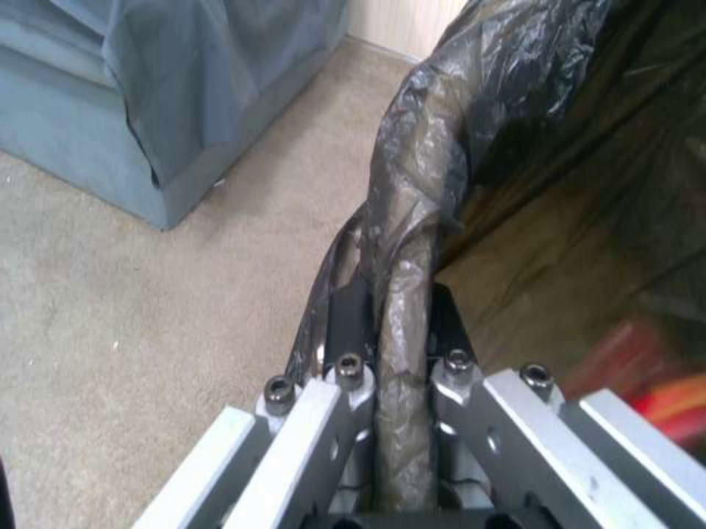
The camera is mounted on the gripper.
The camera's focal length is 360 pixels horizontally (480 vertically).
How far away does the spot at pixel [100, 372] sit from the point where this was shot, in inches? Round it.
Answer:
17 in.
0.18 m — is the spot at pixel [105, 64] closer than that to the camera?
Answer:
No.
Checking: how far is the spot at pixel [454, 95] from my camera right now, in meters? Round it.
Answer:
0.11 m.
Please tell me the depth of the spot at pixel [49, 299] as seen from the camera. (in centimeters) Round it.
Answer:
47 cm.
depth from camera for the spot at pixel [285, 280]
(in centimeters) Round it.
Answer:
55 cm.
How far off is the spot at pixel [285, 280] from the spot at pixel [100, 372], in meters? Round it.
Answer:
0.25 m.
